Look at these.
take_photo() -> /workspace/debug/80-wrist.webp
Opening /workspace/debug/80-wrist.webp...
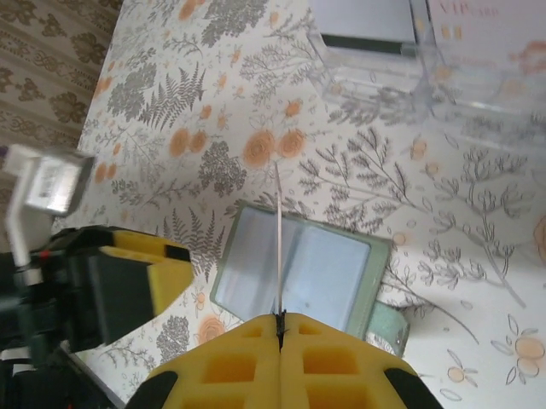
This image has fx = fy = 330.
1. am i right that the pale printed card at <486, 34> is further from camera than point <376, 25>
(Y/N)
N.
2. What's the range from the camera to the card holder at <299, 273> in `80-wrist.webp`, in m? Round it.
Around 0.27 m.
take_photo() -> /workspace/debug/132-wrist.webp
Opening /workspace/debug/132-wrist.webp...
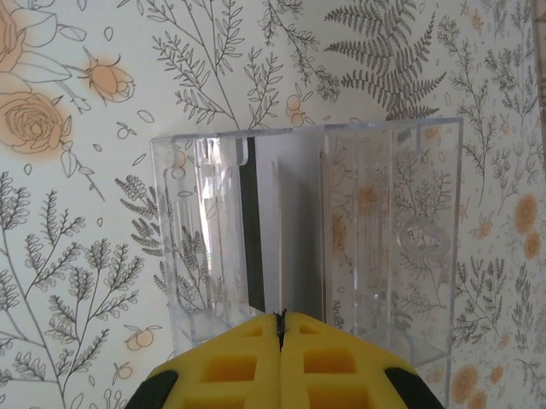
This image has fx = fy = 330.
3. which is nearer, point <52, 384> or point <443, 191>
Point <52, 384>.
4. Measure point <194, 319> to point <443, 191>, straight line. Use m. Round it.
Around 0.22 m.
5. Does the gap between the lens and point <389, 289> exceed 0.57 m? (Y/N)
N.
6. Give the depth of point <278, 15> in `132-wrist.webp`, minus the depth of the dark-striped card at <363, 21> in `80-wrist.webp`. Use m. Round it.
-0.05 m.
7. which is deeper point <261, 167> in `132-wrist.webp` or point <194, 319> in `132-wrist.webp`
Point <194, 319> in `132-wrist.webp`.
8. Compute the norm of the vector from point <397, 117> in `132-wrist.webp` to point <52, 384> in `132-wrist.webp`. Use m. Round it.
Around 0.26 m.
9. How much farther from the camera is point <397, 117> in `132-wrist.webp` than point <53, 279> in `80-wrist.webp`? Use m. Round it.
0.03 m.
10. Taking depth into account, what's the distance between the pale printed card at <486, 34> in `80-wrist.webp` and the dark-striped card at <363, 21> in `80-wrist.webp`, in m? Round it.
Around 0.08 m.
